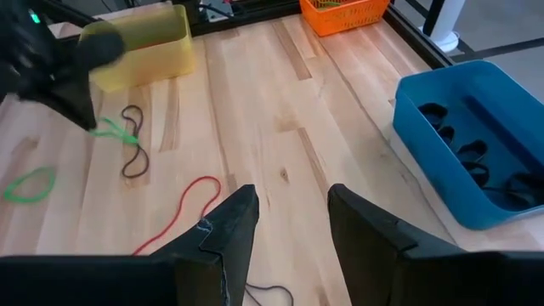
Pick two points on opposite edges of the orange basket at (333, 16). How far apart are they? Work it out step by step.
Actual size: about 14.2 cm
Edges: (304, 18), (381, 18)
Size in the image = 381 - 304 = 77 px
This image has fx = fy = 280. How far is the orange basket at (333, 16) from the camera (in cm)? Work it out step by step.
Distance = focal length * actual size / size in the image = 280 * 14.2 / 77 = 51.6 cm
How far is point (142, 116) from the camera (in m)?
0.435
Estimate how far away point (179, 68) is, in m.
0.474
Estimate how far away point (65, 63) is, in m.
0.308
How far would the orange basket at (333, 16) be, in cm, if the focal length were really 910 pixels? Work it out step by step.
Distance = focal length * actual size / size in the image = 910 * 14.2 / 77 = 167.8 cm
